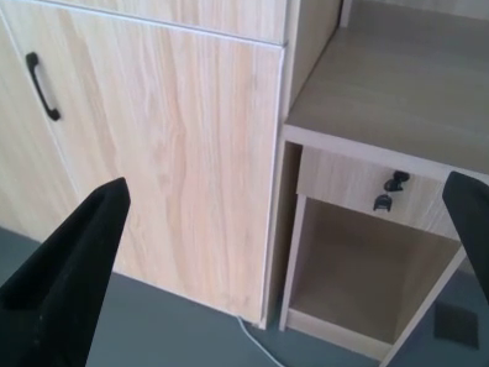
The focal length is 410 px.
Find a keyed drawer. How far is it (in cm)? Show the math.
Location: (343, 181)
Opposite edges: (374, 215), (388, 167)
Apparent size = √((388 − 374)² + (215 − 167)²) = 50 px
Real size ≈ 7.3 cm
Distance = focal length × real size / apparent size = 410 × 7.3 / 50 = 59.9 cm
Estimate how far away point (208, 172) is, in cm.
68.5
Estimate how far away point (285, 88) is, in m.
0.54
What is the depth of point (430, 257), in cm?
84.0
